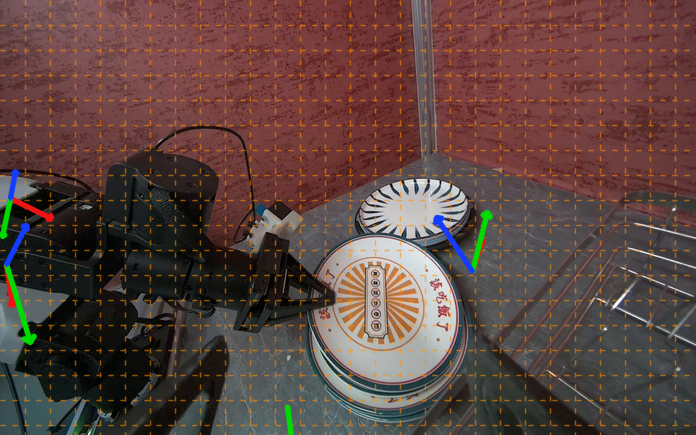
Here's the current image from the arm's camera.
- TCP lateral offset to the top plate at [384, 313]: 2.0 inches right
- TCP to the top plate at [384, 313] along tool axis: 5.9 inches
